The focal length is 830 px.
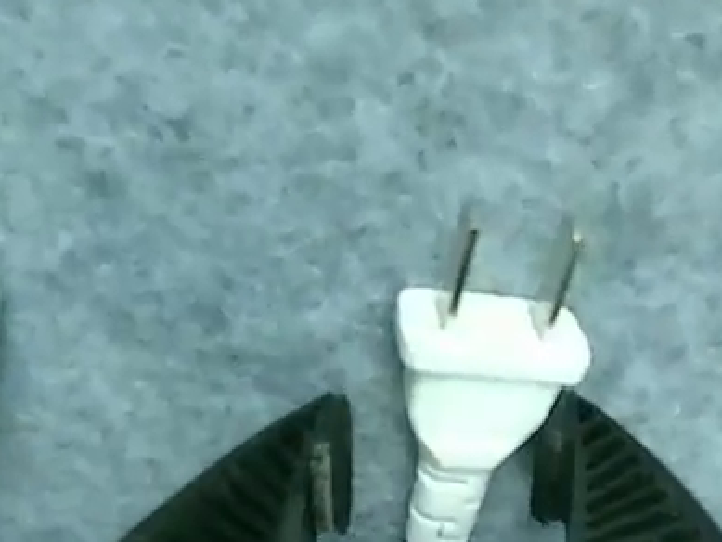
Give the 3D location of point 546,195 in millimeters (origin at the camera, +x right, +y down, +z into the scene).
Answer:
(22, -9, 99)

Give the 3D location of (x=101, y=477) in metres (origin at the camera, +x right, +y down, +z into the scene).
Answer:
(-0.036, 0.029, 0.121)

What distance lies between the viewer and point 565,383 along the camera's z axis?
0.332 feet

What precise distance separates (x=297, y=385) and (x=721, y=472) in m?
0.06

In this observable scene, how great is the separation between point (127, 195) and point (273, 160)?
0.02 m

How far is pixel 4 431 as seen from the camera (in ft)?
0.39

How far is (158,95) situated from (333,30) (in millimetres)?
22

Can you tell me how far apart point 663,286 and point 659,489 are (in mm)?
25

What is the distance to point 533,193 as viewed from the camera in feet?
0.33

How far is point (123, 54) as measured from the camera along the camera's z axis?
0.10 meters

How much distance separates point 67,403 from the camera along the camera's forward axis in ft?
0.38

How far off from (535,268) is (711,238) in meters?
0.02

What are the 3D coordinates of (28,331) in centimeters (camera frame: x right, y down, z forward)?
(-4.3, 0.8, 11.2)

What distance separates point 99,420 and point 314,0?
2.50 inches

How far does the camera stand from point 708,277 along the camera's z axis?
0.336ft

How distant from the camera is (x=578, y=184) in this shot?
0.323 feet

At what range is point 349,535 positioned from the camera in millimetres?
123

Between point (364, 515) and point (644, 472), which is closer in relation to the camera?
point (644, 472)

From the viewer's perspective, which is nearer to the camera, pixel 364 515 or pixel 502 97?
pixel 502 97

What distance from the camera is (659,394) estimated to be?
4.34 inches
